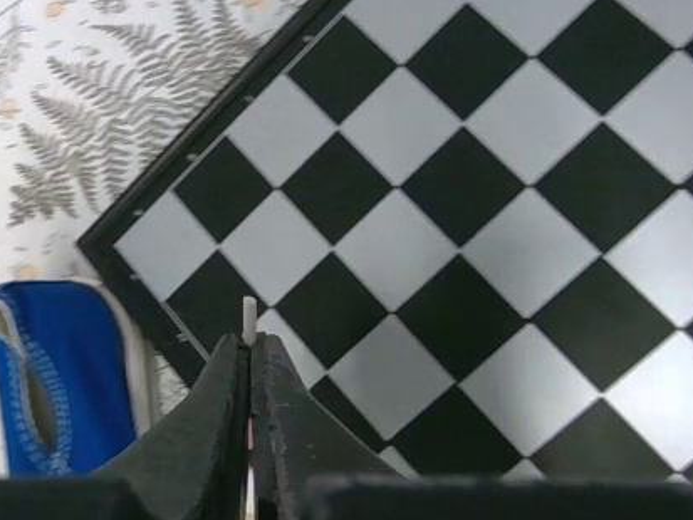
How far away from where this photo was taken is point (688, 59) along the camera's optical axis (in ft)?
0.92

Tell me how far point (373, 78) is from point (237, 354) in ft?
0.65

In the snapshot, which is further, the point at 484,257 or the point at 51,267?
the point at 51,267

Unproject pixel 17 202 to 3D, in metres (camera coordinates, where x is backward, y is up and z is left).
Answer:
(-0.356, 0.030, 0.170)

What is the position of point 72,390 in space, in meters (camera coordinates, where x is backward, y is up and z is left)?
(-0.277, -0.052, 0.109)

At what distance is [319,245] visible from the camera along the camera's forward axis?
0.30m

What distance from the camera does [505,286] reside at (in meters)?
0.28

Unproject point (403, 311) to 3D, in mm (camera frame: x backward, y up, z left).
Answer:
(-291, -20, -21)

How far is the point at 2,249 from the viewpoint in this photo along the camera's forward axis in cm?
35.5

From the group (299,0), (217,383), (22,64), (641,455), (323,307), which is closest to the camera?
(217,383)

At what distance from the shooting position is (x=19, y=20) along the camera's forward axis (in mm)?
365

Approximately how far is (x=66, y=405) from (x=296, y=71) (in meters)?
0.17

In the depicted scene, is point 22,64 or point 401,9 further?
point 22,64

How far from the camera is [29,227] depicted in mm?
353

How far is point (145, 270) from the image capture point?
31.6cm

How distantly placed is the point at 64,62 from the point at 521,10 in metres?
0.22

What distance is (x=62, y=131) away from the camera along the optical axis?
35.4cm

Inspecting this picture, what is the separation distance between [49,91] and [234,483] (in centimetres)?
33.5

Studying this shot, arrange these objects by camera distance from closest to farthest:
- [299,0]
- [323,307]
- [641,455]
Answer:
1. [641,455]
2. [323,307]
3. [299,0]

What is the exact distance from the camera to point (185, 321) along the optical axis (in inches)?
12.19

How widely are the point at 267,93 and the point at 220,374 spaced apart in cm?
21.6

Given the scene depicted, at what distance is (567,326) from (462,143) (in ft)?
0.26

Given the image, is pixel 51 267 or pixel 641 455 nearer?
pixel 641 455
